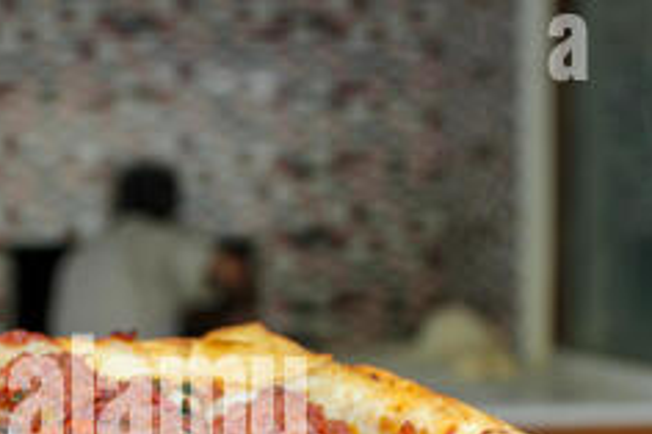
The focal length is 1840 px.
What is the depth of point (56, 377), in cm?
146.5
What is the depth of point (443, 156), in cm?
625.8
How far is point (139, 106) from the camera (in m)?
6.09
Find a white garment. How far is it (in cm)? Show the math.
Location: (131, 280)
Edges: (51, 310), (211, 252)
Size in pixels = sqrt((211 - 51)^2 + (310 - 252)^2) = 170 px
Real size ≈ 45.0 cm
Depth = focal length * real size / size in pixels = 1840 * 45.0 / 170 = 487.1 cm
